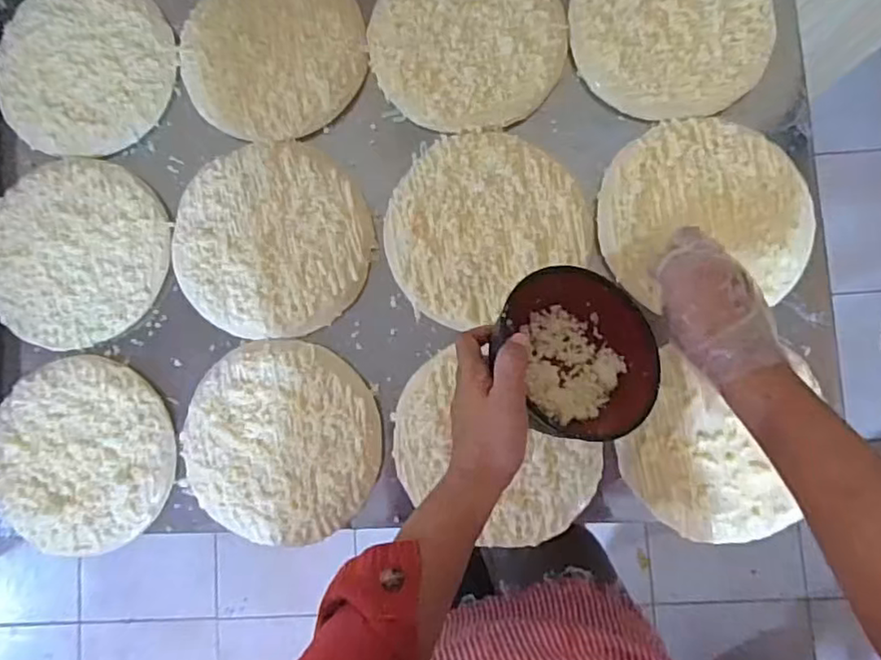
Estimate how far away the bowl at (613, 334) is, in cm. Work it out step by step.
Edges: (573, 266), (573, 439)
Real size ≈ 15.1 cm
Size in the image = 439 - 266 = 173 px
Focal length ≈ 620 px
Depth = focal length * real size / size in the image = 620 * 15.1 / 173 = 54.1 cm
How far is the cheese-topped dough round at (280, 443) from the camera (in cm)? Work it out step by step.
Edges: (280, 339), (280, 546)
Real size ≈ 21.0 cm
Size in the image = 546 - 339 = 207 px
Depth = focal length * real size / size in the image = 620 * 21.0 / 207 = 62.9 cm
